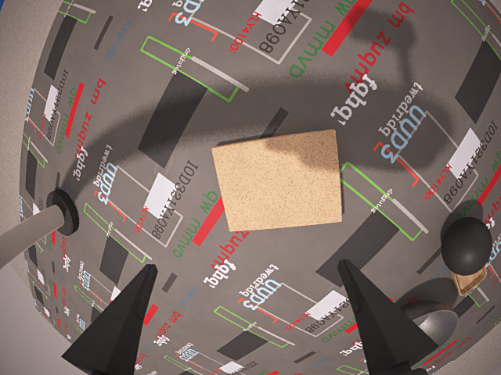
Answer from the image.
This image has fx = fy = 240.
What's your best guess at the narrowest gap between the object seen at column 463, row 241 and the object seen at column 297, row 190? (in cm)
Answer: 14.1 cm
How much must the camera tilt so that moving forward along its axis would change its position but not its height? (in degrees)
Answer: 69°
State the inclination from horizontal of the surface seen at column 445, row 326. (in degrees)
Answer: 67°
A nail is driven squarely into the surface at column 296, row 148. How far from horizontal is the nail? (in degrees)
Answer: 90°
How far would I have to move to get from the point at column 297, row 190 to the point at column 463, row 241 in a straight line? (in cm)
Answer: 20.8 cm
